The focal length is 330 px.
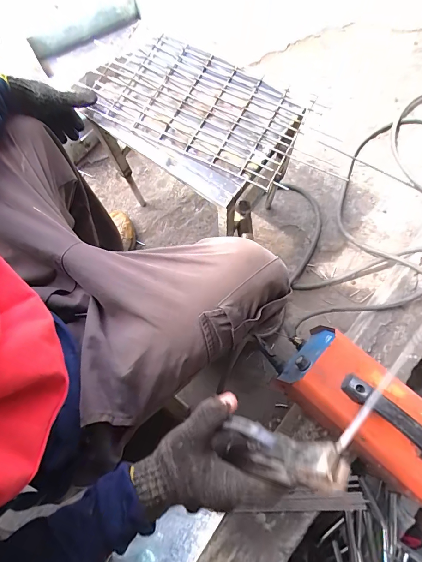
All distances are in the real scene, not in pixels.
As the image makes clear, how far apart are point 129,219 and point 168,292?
60.2 centimetres

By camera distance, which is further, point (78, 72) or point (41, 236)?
point (78, 72)

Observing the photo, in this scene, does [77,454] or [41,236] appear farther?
[41,236]

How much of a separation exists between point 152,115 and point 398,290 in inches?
27.14

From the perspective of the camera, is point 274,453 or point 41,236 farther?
point 41,236

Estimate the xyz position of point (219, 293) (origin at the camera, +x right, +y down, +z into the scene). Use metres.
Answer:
(0.010, 0.016, 0.422)

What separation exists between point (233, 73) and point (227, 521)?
2.911 feet

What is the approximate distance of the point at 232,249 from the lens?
44.0 cm

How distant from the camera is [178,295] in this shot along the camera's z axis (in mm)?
431

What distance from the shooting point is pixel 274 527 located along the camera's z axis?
2.275ft

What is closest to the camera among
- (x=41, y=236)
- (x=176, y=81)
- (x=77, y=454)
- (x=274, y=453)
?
(x=274, y=453)

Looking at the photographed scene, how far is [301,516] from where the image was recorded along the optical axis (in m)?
0.691

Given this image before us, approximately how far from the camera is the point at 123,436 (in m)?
0.411

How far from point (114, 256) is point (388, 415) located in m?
0.487

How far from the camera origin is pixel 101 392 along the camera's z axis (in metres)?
0.410

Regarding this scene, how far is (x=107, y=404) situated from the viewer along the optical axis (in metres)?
0.404

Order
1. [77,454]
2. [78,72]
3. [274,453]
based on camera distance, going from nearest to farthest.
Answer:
[274,453]
[77,454]
[78,72]

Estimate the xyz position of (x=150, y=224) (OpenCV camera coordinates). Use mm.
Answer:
(-180, -169, 979)

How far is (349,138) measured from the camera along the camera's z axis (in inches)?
43.99

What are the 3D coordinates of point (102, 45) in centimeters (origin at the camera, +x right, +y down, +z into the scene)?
(-33.7, -73.5, 103.2)

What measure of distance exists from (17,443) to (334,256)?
0.894m

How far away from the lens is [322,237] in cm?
96.4

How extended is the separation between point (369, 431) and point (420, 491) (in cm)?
12.6
